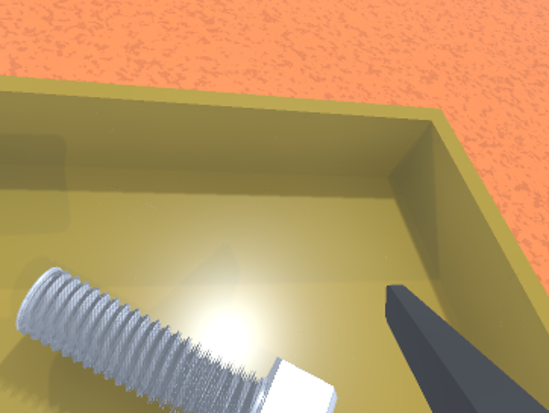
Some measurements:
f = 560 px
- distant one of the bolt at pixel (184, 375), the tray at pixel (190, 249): The tray.
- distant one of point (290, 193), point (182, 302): Point (290, 193).
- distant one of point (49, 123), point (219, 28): Point (219, 28).
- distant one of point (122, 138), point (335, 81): Point (335, 81).
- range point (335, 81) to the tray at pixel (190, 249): 0.136 metres.
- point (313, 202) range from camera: 0.223 metres.
